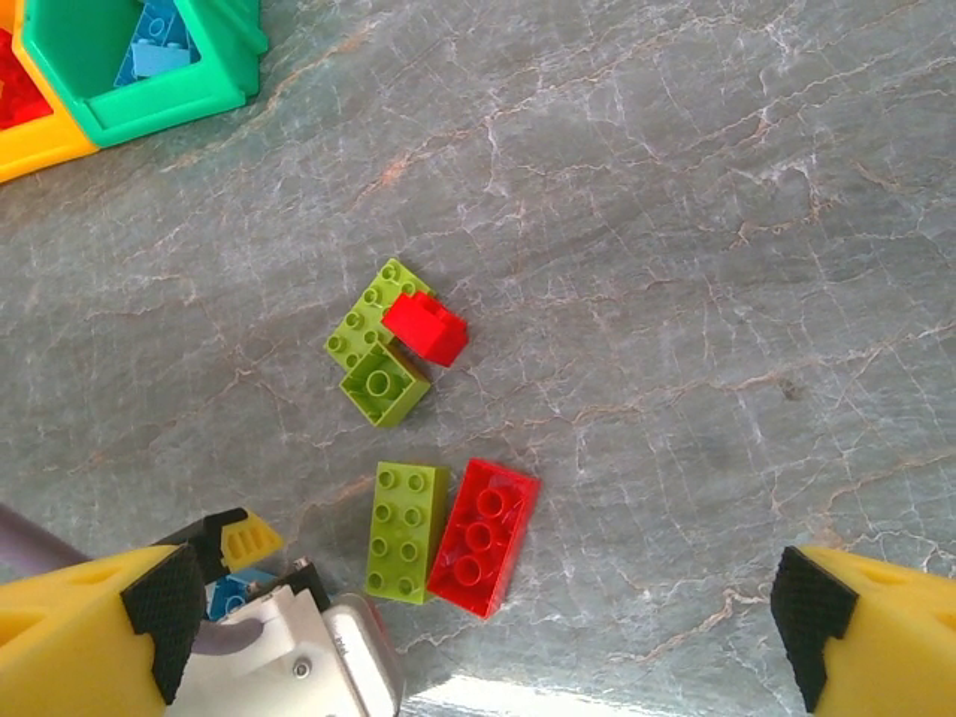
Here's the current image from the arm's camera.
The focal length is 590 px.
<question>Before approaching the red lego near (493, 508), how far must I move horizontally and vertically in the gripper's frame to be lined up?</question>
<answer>The sideways and vertical offset from the gripper's axis to the red lego near (493, 508) is 0.4 centimetres right and 11.0 centimetres down.</answer>
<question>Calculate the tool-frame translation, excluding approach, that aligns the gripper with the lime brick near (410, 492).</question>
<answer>Move the gripper 3.6 centimetres left and 11.1 centimetres down.</answer>
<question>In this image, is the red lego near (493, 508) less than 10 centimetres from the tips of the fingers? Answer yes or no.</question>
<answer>no</answer>
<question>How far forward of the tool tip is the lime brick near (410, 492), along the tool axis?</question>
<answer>15.6 centimetres or so.</answer>
